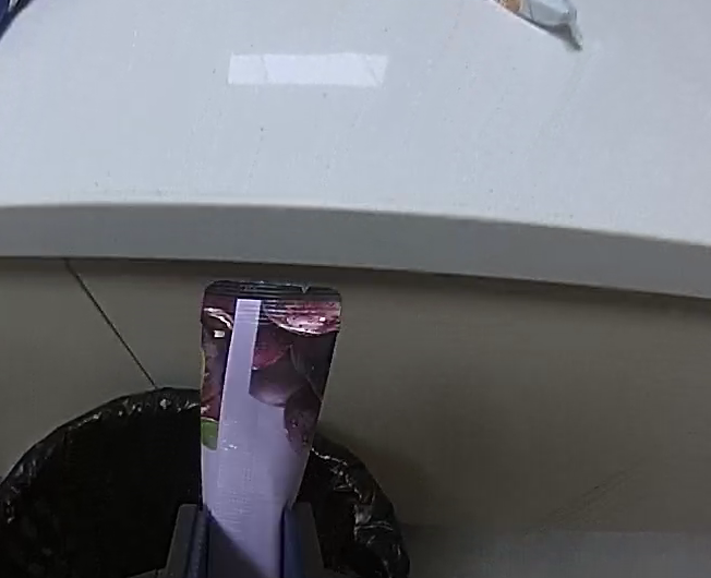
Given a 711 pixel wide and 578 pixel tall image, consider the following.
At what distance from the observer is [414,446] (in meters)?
0.519

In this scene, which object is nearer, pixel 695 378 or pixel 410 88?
pixel 410 88

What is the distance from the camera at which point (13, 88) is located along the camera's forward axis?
25.7cm

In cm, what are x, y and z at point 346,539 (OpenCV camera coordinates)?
(-0.3, 15.6, 40.3)

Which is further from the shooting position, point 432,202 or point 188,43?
point 188,43

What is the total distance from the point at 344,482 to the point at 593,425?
194 millimetres

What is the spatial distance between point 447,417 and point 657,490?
0.347m

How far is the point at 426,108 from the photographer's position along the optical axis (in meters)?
0.247

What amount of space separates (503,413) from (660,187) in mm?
241

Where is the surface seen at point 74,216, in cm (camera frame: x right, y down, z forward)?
(-10.3, -2.9, 23.3)

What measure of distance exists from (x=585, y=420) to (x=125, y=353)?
0.312 meters

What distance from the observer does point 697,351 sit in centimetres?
33.4

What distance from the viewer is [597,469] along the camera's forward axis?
0.571 metres

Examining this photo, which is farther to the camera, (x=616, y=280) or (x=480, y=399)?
(x=480, y=399)

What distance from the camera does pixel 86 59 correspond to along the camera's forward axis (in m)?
0.264

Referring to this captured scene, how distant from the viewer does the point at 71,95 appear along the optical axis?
0.830ft

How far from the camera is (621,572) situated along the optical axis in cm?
92.4

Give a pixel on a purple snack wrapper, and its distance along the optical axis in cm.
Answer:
(265,416), 12.2 cm
